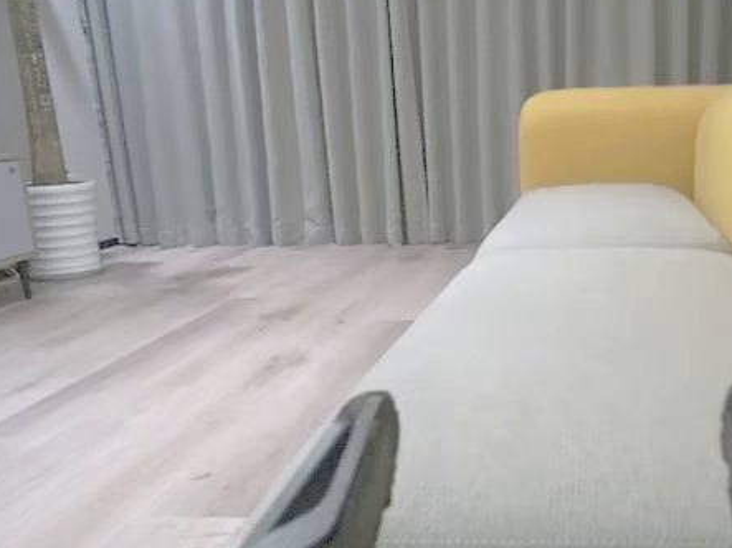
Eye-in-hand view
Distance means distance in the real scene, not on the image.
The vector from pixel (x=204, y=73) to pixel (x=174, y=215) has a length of 66 cm.
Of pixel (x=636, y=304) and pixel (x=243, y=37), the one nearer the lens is pixel (x=636, y=304).
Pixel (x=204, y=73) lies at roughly 392 cm from the camera.
